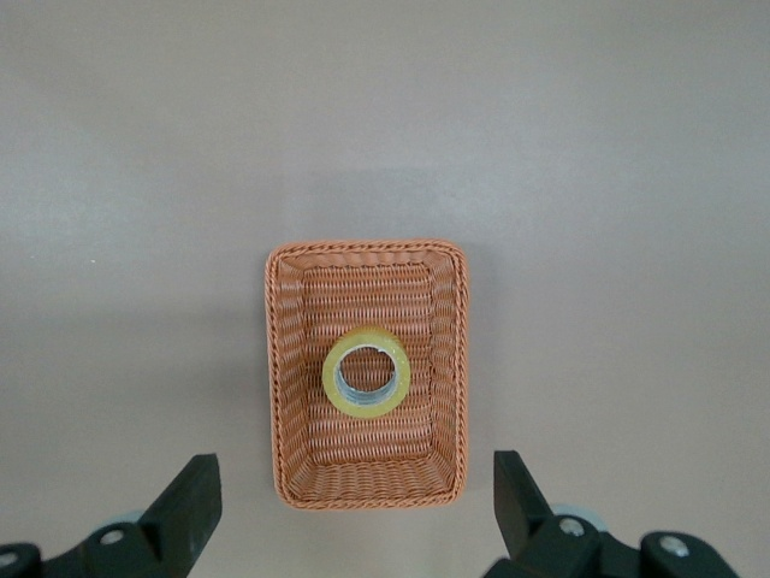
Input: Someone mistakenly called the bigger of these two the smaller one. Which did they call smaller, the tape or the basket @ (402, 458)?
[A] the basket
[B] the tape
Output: [A]
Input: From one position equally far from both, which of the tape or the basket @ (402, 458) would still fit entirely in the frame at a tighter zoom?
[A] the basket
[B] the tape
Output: [B]
